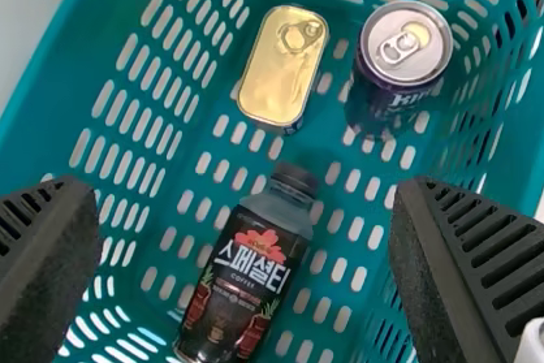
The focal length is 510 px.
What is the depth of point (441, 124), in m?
0.427
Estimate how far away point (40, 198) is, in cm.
10.7
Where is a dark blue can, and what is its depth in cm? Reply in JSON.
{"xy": [404, 48], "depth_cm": 30.4}
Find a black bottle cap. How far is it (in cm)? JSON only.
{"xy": [290, 174], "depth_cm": 38.9}
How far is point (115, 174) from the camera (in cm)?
36.5
